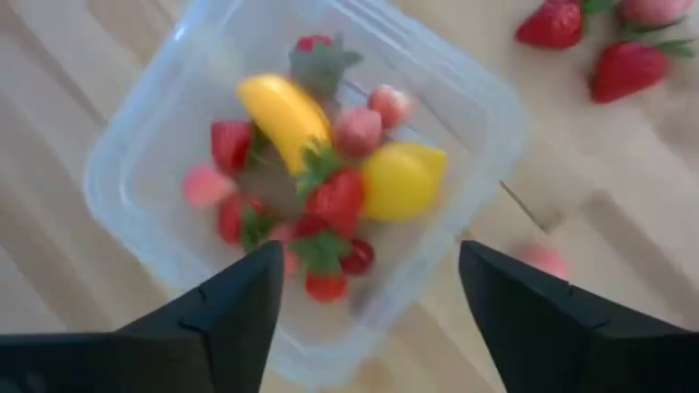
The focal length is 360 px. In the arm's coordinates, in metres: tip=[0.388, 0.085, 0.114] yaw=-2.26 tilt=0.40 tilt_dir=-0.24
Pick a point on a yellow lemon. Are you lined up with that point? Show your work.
Yellow lemon: at (401, 182)
Spot straight below the gripper: (399, 225)
Gap right in the image: about 0.002 m
Gap up in the image: about 0.025 m
Image right, in the arm's axes = (cos(yaw), sin(yaw)) = (cos(-2.26), sin(-2.26)) = (-0.636, -0.772)
Image up, in the arm's axes = (-sin(yaw), cos(yaw)) = (0.772, -0.636)
Move = gap right * image right + gap up * image up = 0.002 * (-0.636, -0.772) + 0.025 * (0.772, -0.636) = (0.018, -0.017) m
New position = tip + move = (0.388, 0.085) + (0.018, -0.017) = (0.406, 0.068) m
Length of the move = sqrt(0.018^2 + (-0.017)^2) = 0.025 m
Lined up (within 0.02 m)? 0.025 >= 0.02, so no
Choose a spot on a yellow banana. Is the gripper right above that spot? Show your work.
Yellow banana: at (282, 116)
Spot straight below the gripper: (399, 225)
Gap right in the image: about -0.065 m
Gap up in the image: about 0.065 m
Image right, in the arm's axes = (cos(yaw), sin(yaw)) = (cos(-2.26), sin(-2.26)) = (-0.636, -0.772)
Image up, in the arm's axes = (-sin(yaw), cos(yaw)) = (0.772, -0.636)
Move = gap right * image right + gap up * image up = -0.065 * (-0.636, -0.772) + 0.065 * (0.772, -0.636) = (0.092, 0.009) m
New position = tip + move = (0.388, 0.085) + (0.092, 0.009) = (0.480, 0.094) m
Length of the move = sqrt(0.092^2 + 0.009^2) = 0.092 m
Lined up (within 0.02 m)? 0.092 >= 0.02, so no
